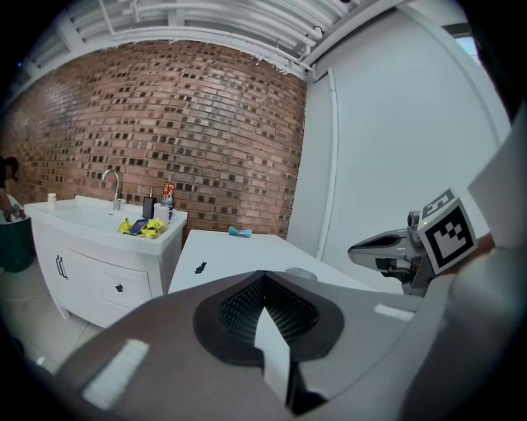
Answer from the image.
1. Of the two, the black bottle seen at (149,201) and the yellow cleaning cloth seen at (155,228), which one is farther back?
the black bottle
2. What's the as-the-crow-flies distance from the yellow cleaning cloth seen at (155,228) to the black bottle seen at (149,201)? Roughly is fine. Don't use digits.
thirty-four centimetres
